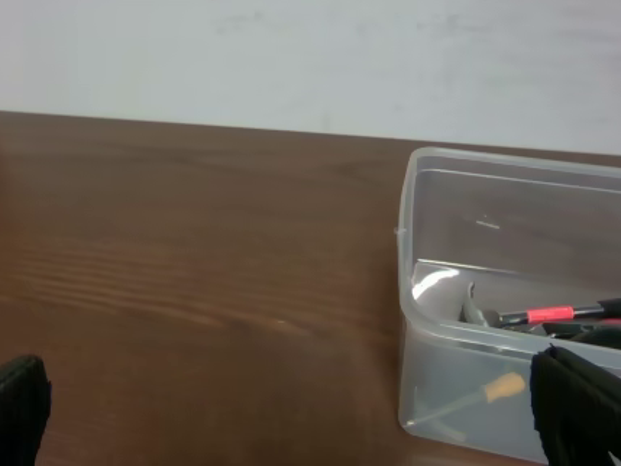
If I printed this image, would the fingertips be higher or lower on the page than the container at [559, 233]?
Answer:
lower
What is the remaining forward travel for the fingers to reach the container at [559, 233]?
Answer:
243 mm
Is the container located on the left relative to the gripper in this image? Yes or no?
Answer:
no
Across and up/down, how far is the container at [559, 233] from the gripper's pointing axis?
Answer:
196 mm to the right, then 105 mm down
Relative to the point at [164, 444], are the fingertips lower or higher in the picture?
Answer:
higher
